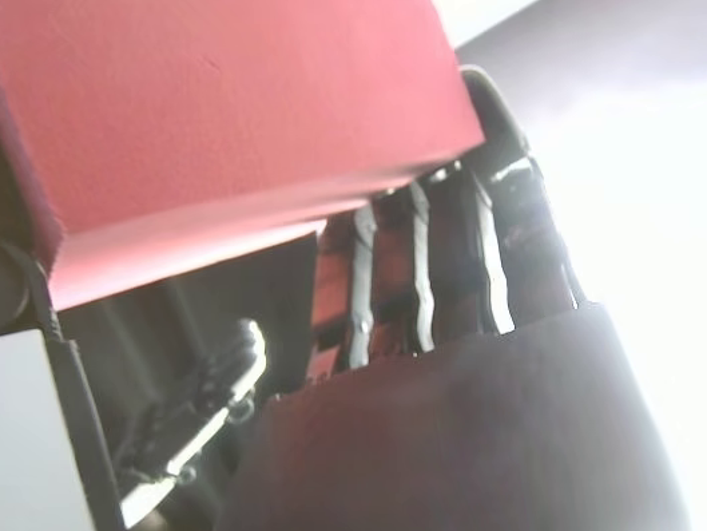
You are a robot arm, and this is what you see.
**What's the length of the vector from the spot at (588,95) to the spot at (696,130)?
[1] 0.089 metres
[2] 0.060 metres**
1

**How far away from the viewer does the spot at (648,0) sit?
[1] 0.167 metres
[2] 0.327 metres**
2

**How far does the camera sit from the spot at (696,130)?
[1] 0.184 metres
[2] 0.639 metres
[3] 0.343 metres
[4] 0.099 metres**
3

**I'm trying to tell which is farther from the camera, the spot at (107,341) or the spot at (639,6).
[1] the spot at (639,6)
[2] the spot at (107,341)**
2

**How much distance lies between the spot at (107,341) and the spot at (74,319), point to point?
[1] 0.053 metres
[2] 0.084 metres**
1

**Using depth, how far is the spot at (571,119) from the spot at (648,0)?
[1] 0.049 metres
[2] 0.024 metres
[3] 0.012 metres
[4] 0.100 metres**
4

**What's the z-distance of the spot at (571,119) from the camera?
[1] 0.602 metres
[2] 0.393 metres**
2

